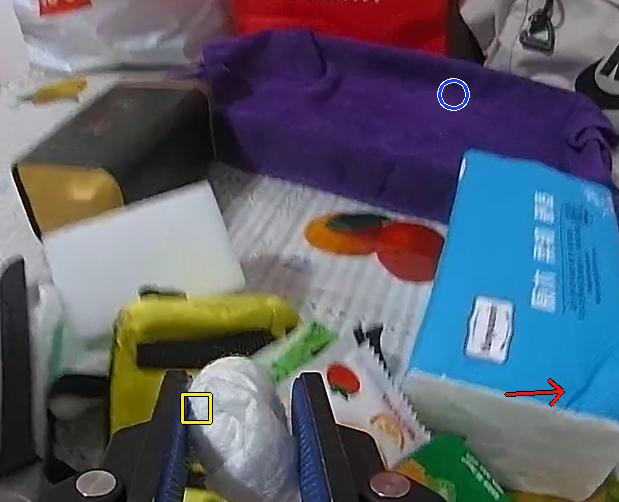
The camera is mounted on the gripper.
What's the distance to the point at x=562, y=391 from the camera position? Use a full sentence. The distance between the camera and the point at x=562, y=391 comes out to 14.9 centimetres.
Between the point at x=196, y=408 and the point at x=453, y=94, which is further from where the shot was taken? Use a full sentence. Of the point at x=453, y=94 and the point at x=196, y=408, the one farther from the camera is the point at x=453, y=94.
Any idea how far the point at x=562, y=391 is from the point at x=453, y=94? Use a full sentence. Measured in 3D, the distance from the point at x=562, y=391 to the point at x=453, y=94 is 36.1 centimetres.
